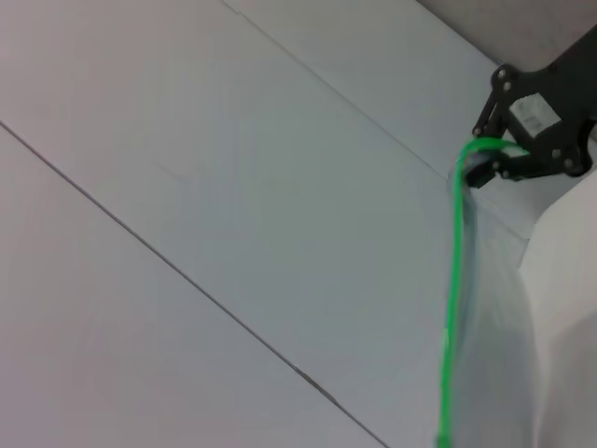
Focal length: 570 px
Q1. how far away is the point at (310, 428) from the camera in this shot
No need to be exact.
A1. From the viewpoint of this photo, the point at (310, 428) is 49cm away.

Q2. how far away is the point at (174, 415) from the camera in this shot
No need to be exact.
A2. From the viewpoint of this photo, the point at (174, 415) is 45cm away.

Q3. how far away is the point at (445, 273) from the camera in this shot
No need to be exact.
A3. From the viewpoint of this photo, the point at (445, 273) is 62cm away.

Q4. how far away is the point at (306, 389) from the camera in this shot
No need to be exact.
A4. From the viewpoint of this photo, the point at (306, 389) is 50cm away.

